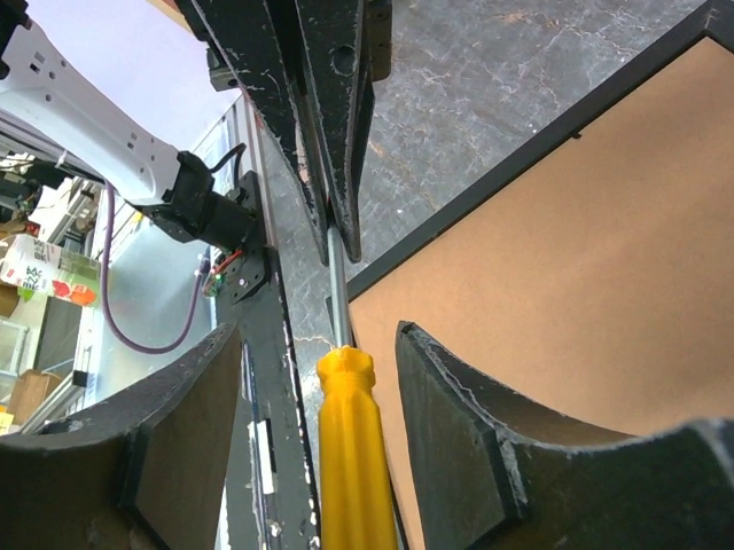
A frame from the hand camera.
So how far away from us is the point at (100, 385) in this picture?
0.787 m.
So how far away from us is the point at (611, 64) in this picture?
0.373 m.
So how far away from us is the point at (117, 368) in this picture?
0.764 m.
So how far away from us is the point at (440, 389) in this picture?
0.094 m.
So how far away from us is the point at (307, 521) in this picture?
0.404 m.
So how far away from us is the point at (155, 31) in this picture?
0.716 m.
